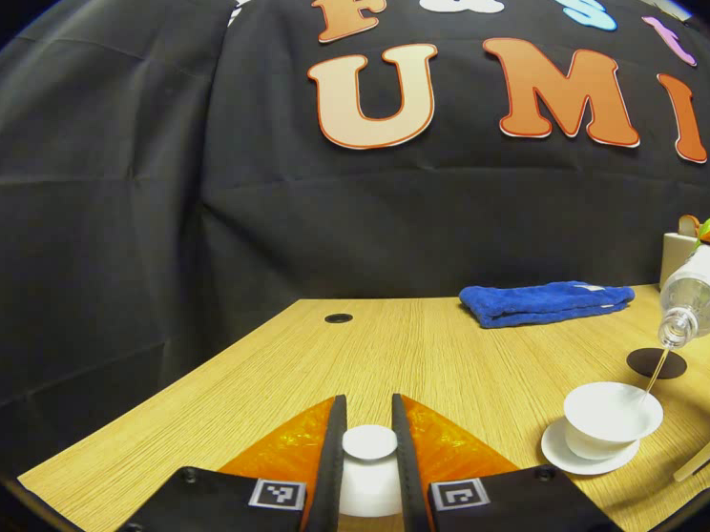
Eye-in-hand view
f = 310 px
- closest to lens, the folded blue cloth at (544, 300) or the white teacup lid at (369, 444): white teacup lid
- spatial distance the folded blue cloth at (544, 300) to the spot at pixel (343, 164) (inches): 22.4
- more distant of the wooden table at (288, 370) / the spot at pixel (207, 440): wooden table at (288, 370)
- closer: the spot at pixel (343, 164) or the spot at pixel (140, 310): spot at pixel (140, 310)
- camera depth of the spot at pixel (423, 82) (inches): 23.5
